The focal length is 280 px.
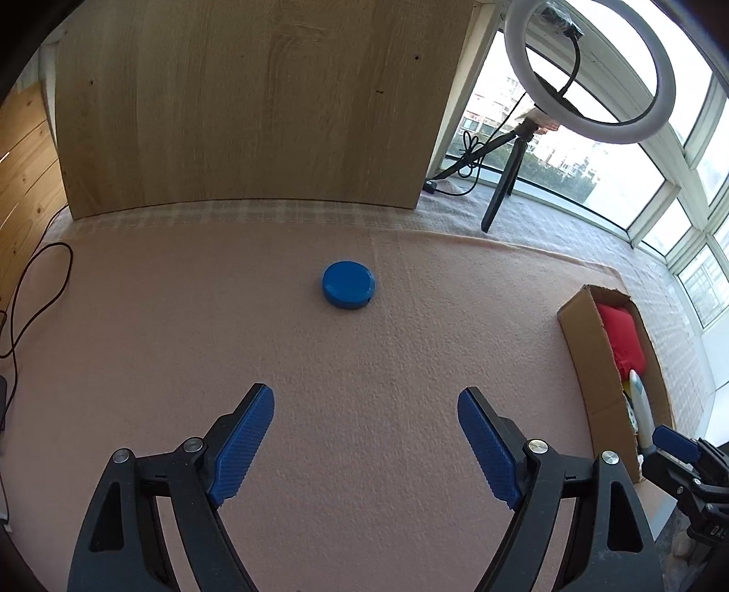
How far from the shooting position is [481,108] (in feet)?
1.172

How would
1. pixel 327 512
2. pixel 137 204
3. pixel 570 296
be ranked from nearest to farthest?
1. pixel 327 512
2. pixel 137 204
3. pixel 570 296

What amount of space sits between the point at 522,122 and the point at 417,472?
47.9cm

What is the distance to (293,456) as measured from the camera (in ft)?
0.577

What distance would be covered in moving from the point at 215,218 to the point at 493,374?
348 millimetres

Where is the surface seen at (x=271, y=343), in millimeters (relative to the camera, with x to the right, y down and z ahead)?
(-77, 28, 220)

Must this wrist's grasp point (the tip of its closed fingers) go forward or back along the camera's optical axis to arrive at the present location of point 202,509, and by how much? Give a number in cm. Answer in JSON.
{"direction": "back", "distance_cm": 8.5}

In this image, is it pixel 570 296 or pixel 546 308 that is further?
pixel 570 296

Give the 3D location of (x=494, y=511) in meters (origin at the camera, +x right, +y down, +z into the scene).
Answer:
(0.109, 0.171, 0.174)

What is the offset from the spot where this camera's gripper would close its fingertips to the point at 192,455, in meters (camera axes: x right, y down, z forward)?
(-0.051, 0.008, -0.068)

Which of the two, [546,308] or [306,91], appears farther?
[546,308]

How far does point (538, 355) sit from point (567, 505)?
178mm

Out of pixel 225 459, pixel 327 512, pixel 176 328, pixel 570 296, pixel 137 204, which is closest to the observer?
pixel 225 459

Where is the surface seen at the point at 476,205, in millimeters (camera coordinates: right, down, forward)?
(185, -174, 419)

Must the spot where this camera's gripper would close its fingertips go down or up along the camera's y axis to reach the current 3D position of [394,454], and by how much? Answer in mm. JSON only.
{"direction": "down", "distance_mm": 75}

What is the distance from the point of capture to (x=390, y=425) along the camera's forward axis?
20.4cm

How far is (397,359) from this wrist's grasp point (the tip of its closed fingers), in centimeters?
11.0

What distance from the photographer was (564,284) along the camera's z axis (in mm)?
362

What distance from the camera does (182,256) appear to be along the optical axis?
24.5cm

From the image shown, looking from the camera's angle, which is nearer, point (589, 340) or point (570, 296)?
point (589, 340)

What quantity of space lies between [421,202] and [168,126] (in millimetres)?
355

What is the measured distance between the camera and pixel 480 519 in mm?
169

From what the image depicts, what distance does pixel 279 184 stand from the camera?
30.1cm

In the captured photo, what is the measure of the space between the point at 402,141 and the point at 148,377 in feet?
1.175

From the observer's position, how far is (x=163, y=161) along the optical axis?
233 millimetres

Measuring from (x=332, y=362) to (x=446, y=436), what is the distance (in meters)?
0.112

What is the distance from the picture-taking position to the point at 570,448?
0.707 feet
